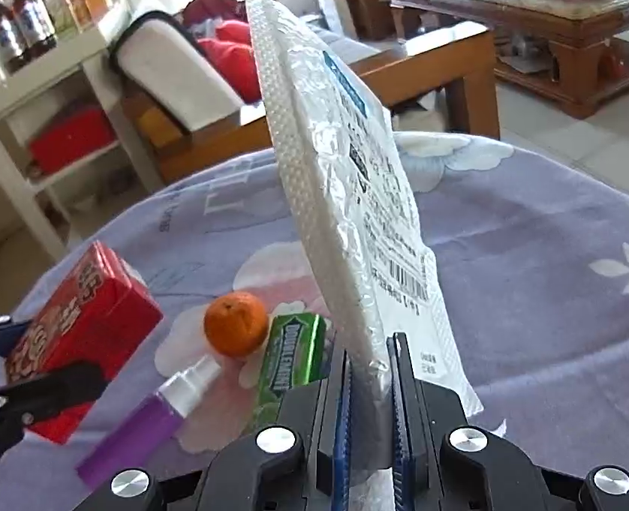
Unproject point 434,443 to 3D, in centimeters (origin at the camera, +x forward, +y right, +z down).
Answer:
(8.0, 2.2, 3.5)

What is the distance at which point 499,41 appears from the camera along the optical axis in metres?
1.968

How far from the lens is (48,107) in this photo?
123.3 cm

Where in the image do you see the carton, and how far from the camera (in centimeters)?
[82,327], 16.7 centimeters

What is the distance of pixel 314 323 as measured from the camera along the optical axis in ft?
0.794

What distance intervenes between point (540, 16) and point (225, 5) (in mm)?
1688

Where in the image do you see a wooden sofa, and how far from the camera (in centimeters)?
(241,139), 94.7 centimeters

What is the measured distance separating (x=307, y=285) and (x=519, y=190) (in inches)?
6.08

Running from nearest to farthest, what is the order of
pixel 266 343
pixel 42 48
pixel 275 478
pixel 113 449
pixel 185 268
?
pixel 275 478 < pixel 113 449 < pixel 266 343 < pixel 185 268 < pixel 42 48

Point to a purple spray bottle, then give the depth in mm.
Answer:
(150,425), 229 mm

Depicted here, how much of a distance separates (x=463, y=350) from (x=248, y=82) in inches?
40.09

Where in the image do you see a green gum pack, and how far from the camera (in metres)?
[293, 361], 0.224 metres

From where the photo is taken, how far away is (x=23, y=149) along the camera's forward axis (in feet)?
3.811

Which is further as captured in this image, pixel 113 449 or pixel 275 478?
pixel 113 449

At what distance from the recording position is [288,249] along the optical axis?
0.328 metres

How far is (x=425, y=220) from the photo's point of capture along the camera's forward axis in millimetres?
302

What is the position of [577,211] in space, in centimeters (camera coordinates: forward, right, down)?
(25.7, 16.4, -2.7)

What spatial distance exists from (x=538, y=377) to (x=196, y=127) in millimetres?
947

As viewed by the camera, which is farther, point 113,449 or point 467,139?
point 467,139

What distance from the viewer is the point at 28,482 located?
0.233 meters

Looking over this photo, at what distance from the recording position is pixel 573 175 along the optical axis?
282 mm

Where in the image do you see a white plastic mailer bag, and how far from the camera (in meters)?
[353,203], 0.120 meters
